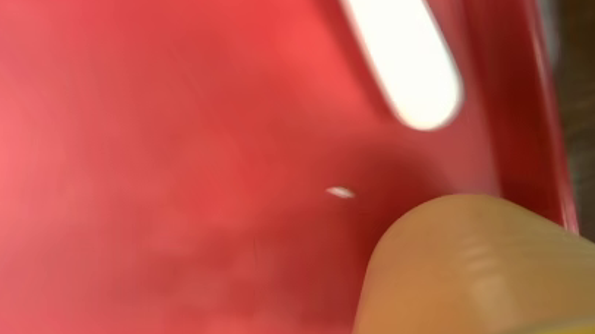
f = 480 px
Q1. Which is more close to camera, the spot at (340, 235) or the spot at (24, 85)?
A1. the spot at (24, 85)

Q2. I'd like the distance from the camera to the spot at (399, 164). Give it in centimetres.
A2. 14.2 centimeters

Q3. distance from camera to the spot at (293, 93)? Give it in centimetres.
A3. 13.4 centimeters

Q4. I want to know how far the spot at (222, 274) is from the camera. Give it in centimetres.
A4. 13.9 centimeters

Q5. Where along the depth axis is the spot at (79, 30), counting from the camera? Give it in centimetres.
A5. 12.3 centimeters

Q6. At what distance from the camera does the spot at (141, 289) appear? Give it in centimetres.
A6. 13.6 centimeters

Q7. If I drew a straight line from the spot at (340, 235) to the spot at (293, 93), how long would it be? Give it in centimetres.
A7. 4.4 centimeters

